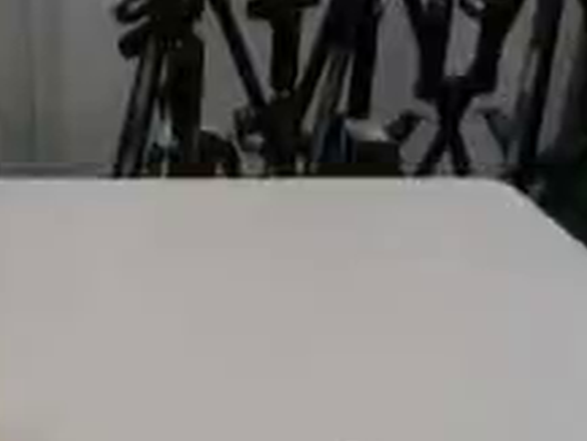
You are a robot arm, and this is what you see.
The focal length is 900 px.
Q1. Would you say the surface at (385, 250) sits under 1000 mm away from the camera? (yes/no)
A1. yes

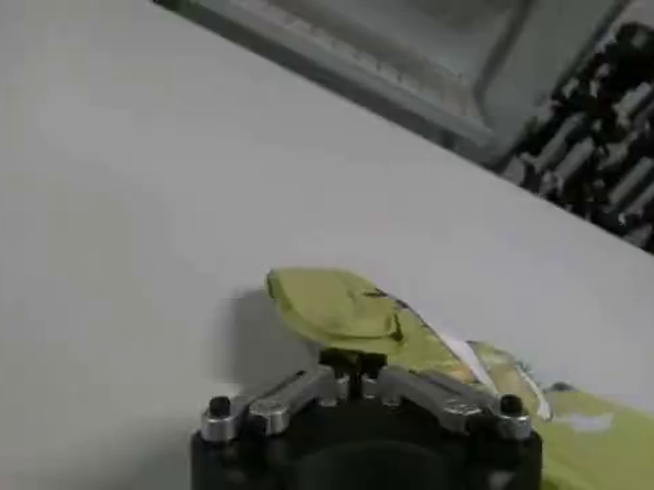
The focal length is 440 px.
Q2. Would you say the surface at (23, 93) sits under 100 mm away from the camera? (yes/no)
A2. no

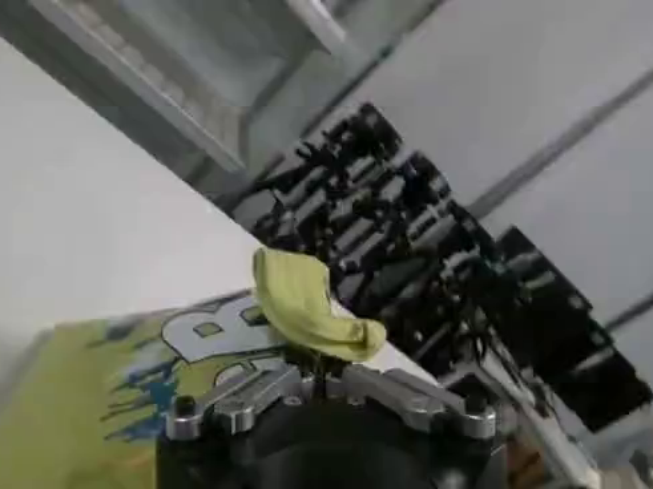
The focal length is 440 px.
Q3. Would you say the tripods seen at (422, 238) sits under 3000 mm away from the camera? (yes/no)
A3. yes

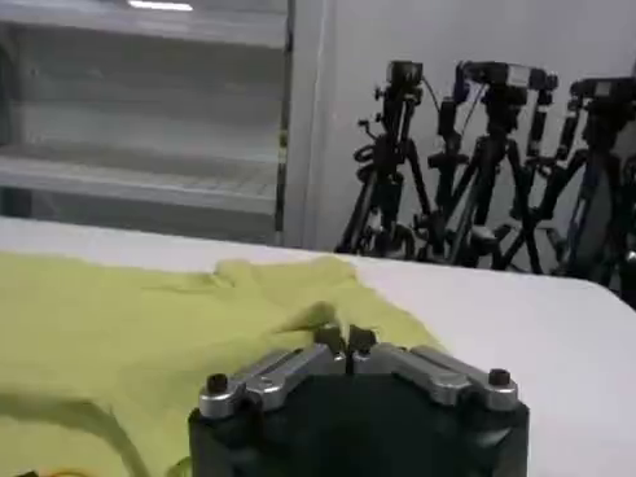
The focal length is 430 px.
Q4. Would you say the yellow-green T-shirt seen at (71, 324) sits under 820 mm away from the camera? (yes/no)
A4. yes

